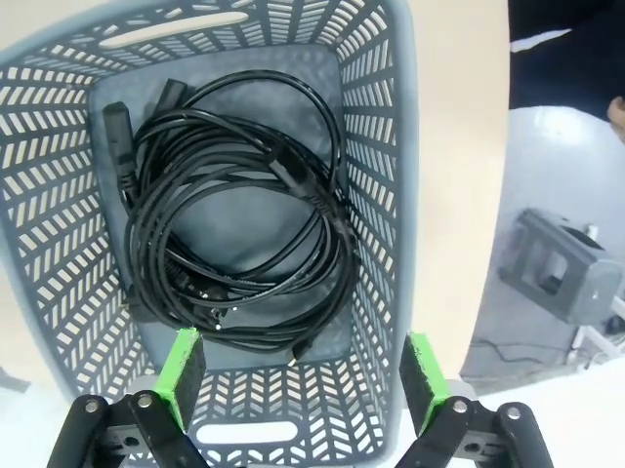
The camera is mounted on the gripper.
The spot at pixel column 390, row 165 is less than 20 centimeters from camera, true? yes
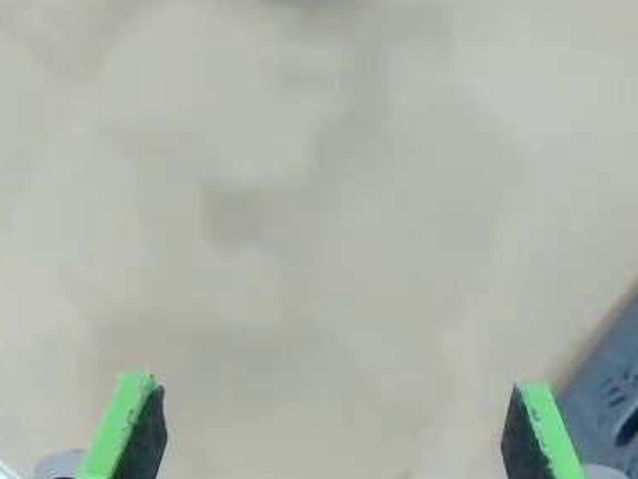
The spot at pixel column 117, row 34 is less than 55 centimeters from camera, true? yes
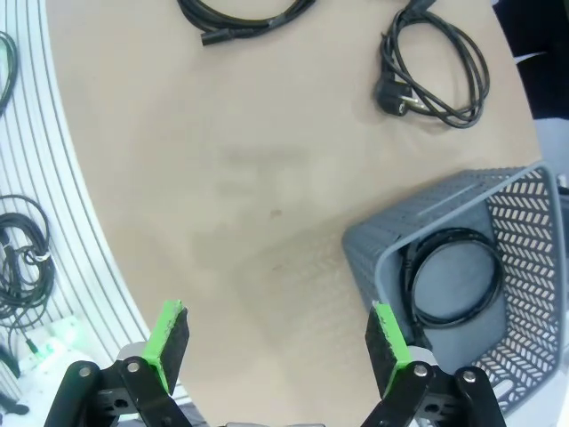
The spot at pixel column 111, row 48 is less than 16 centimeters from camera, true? no
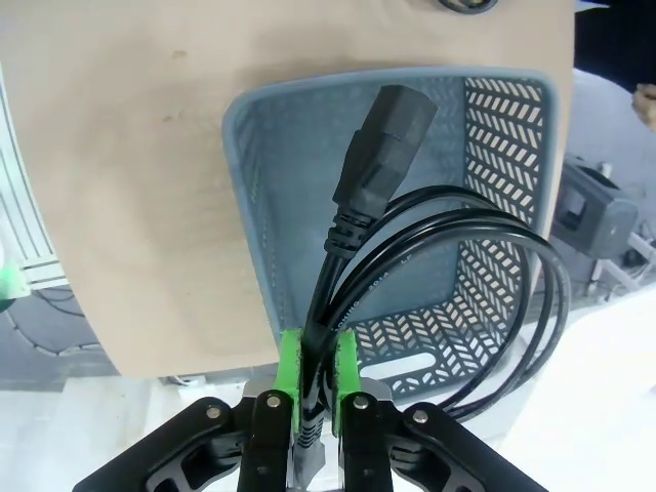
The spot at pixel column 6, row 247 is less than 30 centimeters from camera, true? no
